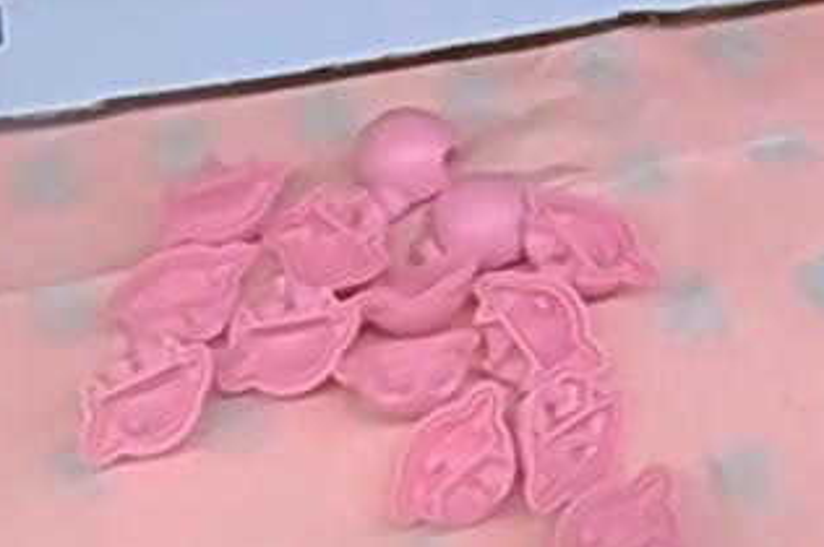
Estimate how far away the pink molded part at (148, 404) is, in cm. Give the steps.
Edges: (84, 397), (209, 396)
True size ≈ 3.0 cm
Apparent size = √((209 − 84)² + (397 − 396)²) = 125 px
Focal length ≈ 1510 px
Depth = focal length × true size ÷ apparent size = 1510 × 3.0 ÷ 125 = 36.2 cm
